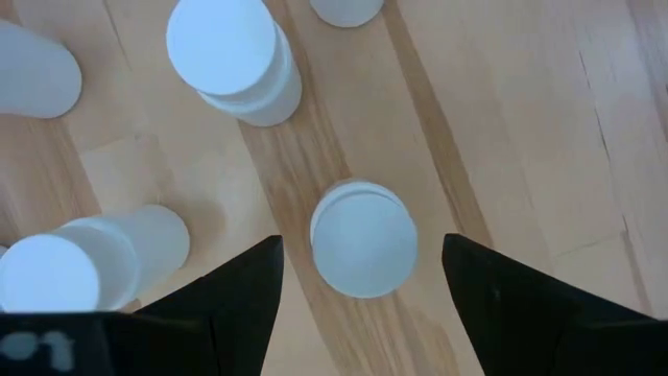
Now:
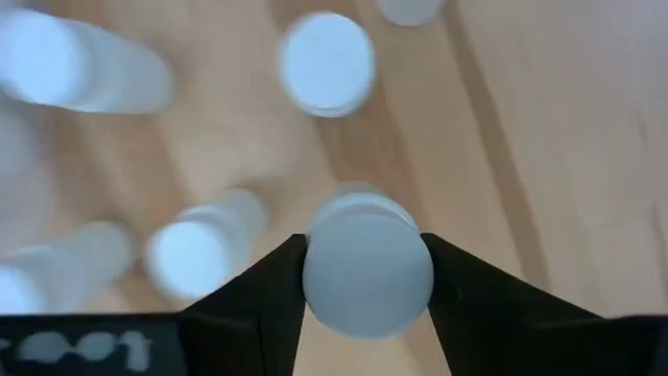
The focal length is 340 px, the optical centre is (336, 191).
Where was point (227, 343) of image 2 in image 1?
on the gripper
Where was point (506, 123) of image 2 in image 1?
[457, 133]
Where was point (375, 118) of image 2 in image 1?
[310, 125]
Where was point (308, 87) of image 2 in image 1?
[195, 67]
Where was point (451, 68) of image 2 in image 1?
[394, 72]
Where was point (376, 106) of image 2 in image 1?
[311, 112]
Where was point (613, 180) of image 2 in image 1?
[578, 198]
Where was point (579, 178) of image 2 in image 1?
[541, 195]
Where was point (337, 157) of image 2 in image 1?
[268, 169]
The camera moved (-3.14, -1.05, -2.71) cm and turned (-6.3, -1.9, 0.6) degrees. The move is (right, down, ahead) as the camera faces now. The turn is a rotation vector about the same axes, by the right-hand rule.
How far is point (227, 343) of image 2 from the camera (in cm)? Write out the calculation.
Same point in image 1: it moves with the camera, so can't triangulate
Depth ~ 4.7 cm
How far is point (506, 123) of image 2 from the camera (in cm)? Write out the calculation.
Same point in image 1: (457, 133)
Lens distortion: small
With the camera's turn undone = (457, 133) rotated by (6.3, 1.9, -0.6) degrees = (472, 91)
Parallax in x = 472 - 506 = -34 px
Pixels from centre = 472 - 336 = 136 px
Depth = (focal length * move right - pixels from centre * move ahead) / parallax = (340 * (-3.14) - 136 * (-2.71)) / (-34) = (-1067.6 - (-368.56)) / (-34) = -699.04 / (-34) = 20.6 cm
